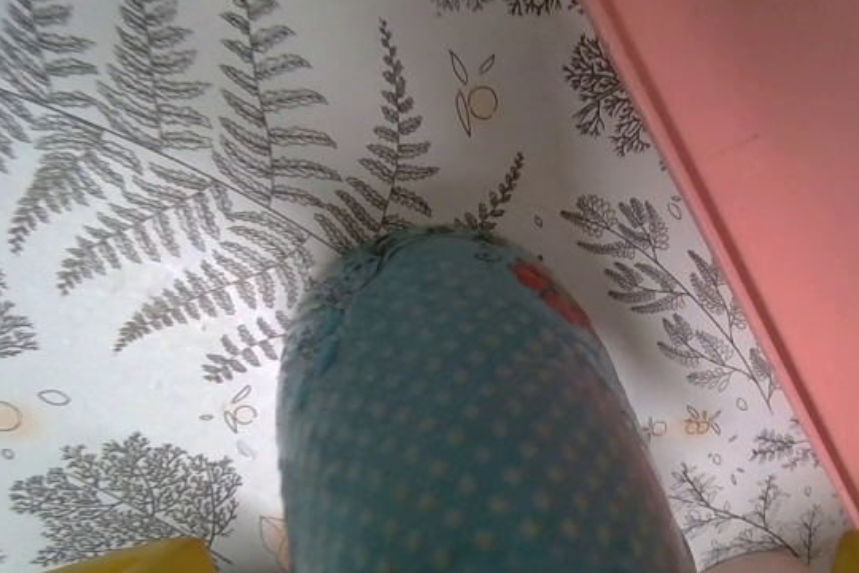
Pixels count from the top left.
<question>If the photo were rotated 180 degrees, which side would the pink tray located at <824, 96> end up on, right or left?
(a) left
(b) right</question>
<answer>a</answer>
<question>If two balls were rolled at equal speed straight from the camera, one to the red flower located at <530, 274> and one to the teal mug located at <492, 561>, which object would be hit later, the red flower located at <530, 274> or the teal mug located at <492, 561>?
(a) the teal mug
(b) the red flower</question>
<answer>b</answer>
